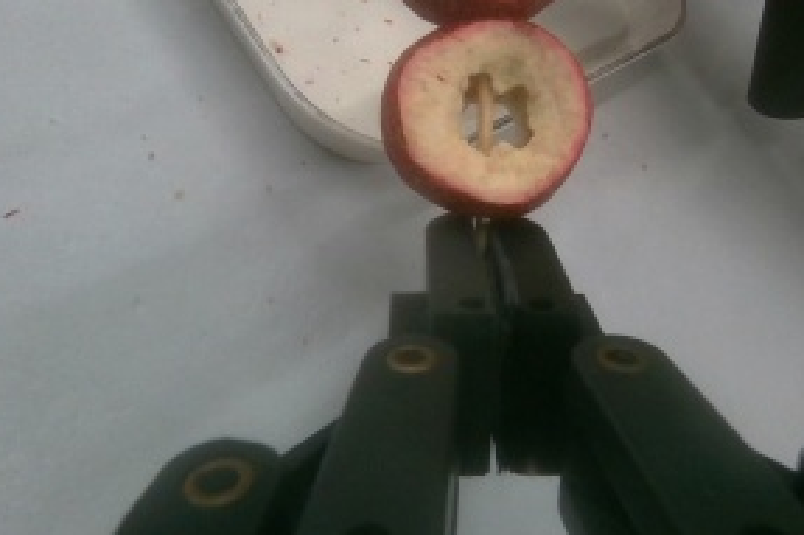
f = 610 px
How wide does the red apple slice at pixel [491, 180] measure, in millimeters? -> I'd estimate 32 millimeters.
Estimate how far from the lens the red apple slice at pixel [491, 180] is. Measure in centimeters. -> Around 9.2 centimeters.
